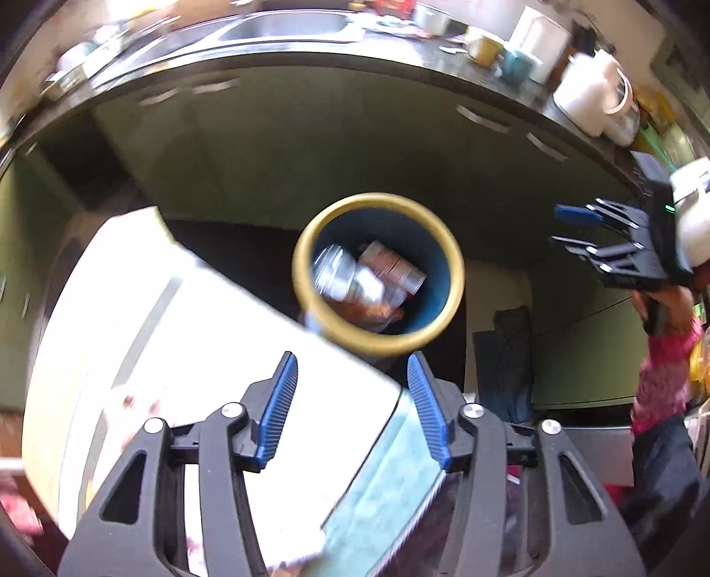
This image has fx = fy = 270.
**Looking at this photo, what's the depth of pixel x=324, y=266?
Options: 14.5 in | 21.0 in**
14.5 in

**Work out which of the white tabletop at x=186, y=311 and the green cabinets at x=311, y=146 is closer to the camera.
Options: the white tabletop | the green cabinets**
the white tabletop

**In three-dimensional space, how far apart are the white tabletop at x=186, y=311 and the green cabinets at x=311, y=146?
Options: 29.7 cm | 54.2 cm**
54.2 cm

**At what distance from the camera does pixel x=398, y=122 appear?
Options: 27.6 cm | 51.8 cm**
51.8 cm

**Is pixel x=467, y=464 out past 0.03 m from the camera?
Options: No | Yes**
Yes

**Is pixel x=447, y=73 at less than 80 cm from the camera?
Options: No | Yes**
Yes

